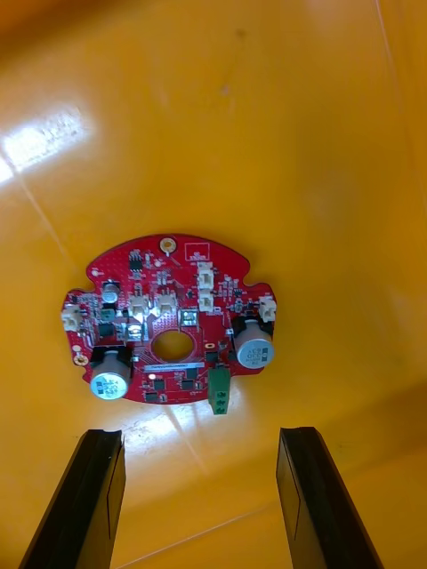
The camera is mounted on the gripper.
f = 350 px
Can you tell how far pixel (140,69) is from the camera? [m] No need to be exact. 0.13 m
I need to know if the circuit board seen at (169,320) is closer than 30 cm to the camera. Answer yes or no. Yes
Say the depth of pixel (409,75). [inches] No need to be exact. 5 in
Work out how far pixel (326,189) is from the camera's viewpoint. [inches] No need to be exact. 6 in
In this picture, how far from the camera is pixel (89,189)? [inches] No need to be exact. 6 in
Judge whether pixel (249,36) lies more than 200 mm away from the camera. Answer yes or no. No
